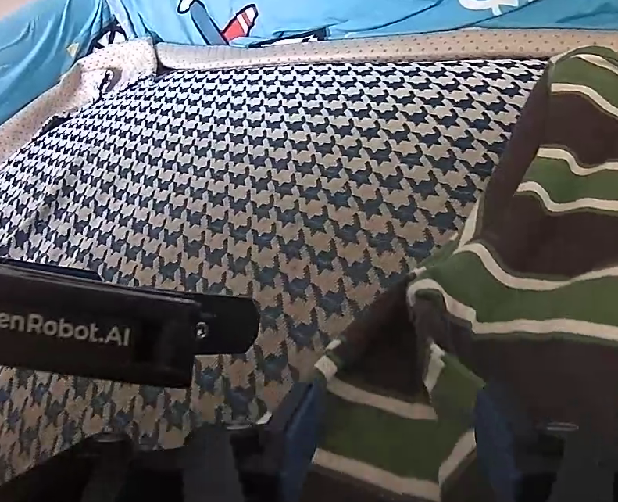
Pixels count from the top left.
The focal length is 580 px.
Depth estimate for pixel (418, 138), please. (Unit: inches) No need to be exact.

14 in, roughly.

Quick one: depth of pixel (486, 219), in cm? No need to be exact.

Its depth is about 25 cm.

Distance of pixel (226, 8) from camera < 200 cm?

yep

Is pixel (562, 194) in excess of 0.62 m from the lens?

nope

